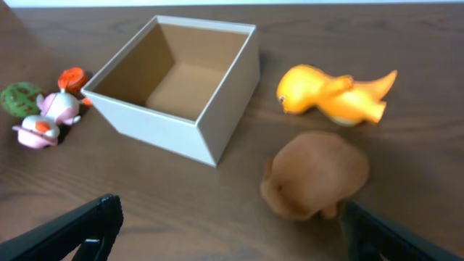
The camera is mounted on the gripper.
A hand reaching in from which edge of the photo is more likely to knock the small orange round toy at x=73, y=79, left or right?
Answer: left
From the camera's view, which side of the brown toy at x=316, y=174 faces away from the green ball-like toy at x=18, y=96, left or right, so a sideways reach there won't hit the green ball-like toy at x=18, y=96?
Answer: right
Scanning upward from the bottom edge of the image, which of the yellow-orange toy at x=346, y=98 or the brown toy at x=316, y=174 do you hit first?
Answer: the brown toy
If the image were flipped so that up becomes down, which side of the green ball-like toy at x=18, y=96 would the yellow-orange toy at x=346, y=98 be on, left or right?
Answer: right
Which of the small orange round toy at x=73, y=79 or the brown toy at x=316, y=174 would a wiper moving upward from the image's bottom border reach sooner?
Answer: the brown toy
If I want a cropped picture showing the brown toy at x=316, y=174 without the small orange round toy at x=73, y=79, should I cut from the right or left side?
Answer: left
